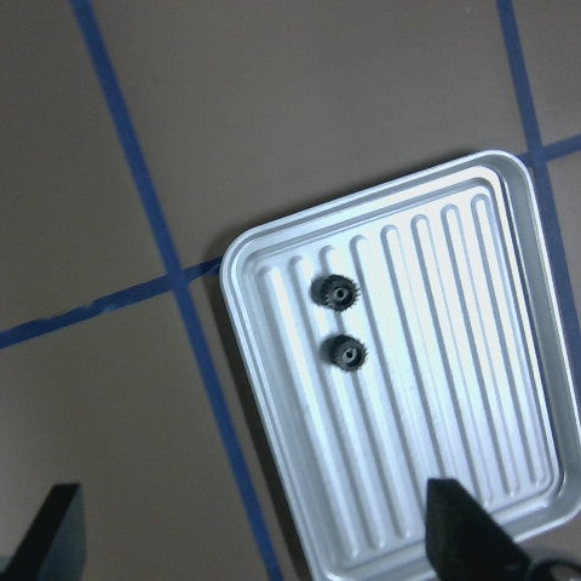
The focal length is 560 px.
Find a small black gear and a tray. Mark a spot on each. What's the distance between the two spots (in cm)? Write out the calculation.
Small black gear: pixel (334, 291), depth ≈ 32.9 cm
Tray: pixel (461, 393), depth ≈ 35.6 cm
Gap in the image plane ≈ 10.9 cm
Depth gap = 35.6 - 32.9 = 2.7 cm
Distance = √(gap in the image plane² + depth gap²) = √(10.9² + 2.7²) = 11.2 cm
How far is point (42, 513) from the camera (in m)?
0.13
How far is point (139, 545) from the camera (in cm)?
35.6
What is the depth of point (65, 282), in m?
0.32
